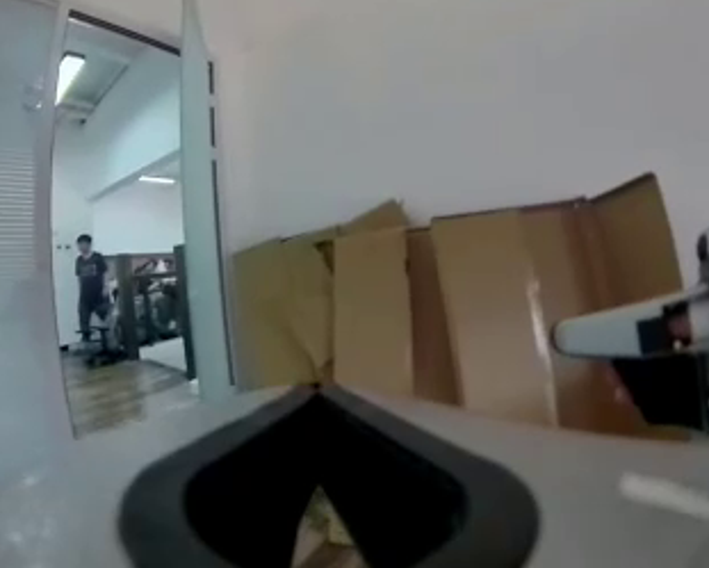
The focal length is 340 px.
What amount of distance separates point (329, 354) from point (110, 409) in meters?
0.937

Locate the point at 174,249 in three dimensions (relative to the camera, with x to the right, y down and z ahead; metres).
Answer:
(-0.849, -0.142, 1.478)

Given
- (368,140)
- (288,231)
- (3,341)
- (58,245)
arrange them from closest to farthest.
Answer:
(3,341) < (58,245) < (368,140) < (288,231)

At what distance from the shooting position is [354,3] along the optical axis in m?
1.426

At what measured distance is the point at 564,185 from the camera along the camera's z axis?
117.0cm

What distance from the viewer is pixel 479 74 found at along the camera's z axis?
1231 mm

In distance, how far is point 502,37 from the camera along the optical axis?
116.4 cm

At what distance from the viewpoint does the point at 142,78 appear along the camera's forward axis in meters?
1.239

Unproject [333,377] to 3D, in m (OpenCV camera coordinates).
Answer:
(-0.071, 0.348, 1.283)

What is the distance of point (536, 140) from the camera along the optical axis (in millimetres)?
1186

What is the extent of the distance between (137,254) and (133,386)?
582 mm

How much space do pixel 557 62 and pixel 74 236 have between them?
2.027m

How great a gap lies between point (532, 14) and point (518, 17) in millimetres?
59

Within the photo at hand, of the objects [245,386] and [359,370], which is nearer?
[359,370]

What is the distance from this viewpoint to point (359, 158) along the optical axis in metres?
1.500

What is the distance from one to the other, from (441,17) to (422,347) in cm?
140.8

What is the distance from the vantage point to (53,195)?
96.6cm

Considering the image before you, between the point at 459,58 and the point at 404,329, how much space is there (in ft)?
3.720

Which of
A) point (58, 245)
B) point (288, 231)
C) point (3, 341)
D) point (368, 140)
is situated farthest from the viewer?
point (288, 231)

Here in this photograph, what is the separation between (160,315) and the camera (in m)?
1.422

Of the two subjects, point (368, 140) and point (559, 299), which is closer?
point (559, 299)

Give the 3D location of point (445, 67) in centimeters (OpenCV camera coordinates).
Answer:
(42.2, -90.6, 128.2)

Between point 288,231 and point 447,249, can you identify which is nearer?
point 447,249
